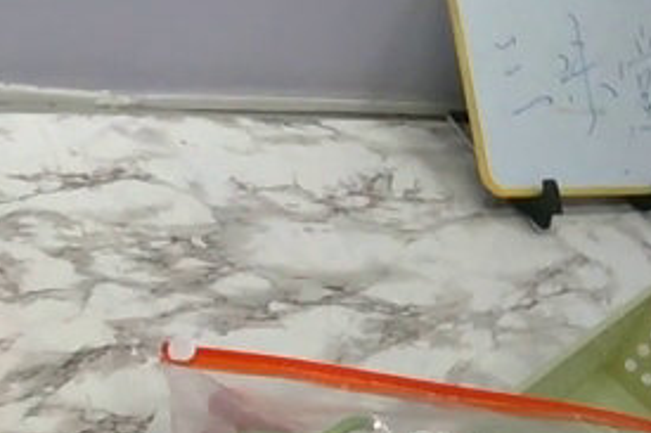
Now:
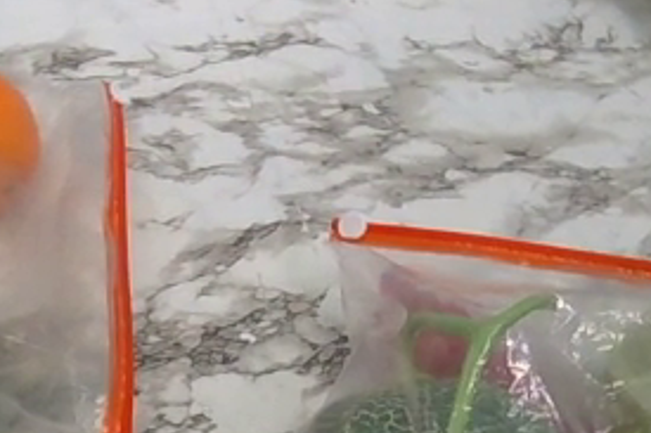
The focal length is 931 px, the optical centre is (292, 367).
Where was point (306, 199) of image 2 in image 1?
[135, 325]
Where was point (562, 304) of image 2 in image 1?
[379, 424]
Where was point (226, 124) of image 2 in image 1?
[57, 250]
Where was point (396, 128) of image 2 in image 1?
[223, 261]
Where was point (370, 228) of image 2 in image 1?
[199, 351]
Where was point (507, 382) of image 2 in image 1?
out of view
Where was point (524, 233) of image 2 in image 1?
[343, 360]
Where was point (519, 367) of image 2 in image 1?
out of view
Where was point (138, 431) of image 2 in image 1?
out of view
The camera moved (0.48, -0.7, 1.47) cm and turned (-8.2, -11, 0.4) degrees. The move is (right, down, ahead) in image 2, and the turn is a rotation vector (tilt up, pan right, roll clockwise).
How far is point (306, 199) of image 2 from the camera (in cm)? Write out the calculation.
In image 1: (135, 325)
Lens distortion: small
With the camera's turn undone = (135, 325) rotated by (8.2, 11, -0.4) degrees = (314, 191)
Parallax in x = 314 - 306 = 8 px, too small to triangulate
Estimated depth ~ 55.0 cm
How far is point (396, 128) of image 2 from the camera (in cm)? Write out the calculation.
In image 1: (223, 261)
Lens distortion: small
With the camera's turn undone = (223, 261) rotated by (8.2, 11, -0.4) degrees = (402, 122)
Parallax in x = 402 - 396 = 6 px, too small to triangulate
Estimated depth ~ 59.7 cm
